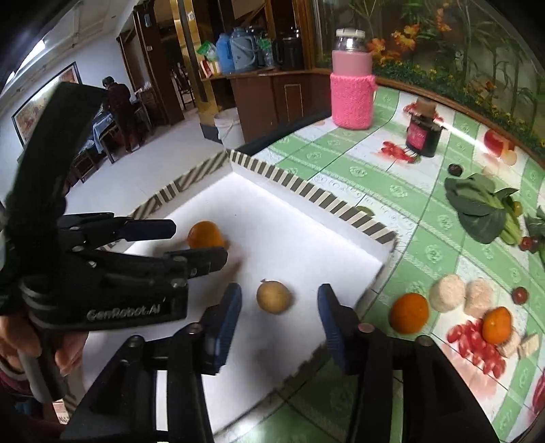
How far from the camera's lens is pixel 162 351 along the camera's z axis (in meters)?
0.07

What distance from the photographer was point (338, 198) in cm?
16.7

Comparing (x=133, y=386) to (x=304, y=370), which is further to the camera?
(x=304, y=370)

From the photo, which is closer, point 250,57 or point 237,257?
point 237,257

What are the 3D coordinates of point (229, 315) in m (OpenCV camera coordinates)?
(-0.023, 0.038, 0.091)

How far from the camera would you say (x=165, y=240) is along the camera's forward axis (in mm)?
207

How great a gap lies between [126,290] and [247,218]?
15.4 centimetres

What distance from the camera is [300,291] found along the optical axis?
0.516ft

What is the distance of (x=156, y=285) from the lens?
7.7 centimetres

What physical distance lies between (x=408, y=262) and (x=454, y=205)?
0.396 feet

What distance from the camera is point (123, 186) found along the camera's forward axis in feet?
6.04

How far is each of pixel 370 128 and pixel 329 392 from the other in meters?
0.40

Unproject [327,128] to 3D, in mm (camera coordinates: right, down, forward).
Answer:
(88, -189, 333)

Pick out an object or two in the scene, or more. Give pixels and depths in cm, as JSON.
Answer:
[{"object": "dark jar", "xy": [422, 133], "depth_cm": 23.6}, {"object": "pink-sleeved jar", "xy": [353, 89], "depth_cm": 26.1}, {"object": "small brown fruit", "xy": [273, 296], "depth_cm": 13.7}, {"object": "bench", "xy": [392, 177], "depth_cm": 23.2}]

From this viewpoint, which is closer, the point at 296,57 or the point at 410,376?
the point at 410,376

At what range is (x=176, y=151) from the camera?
2.09 meters

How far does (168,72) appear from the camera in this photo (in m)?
2.32
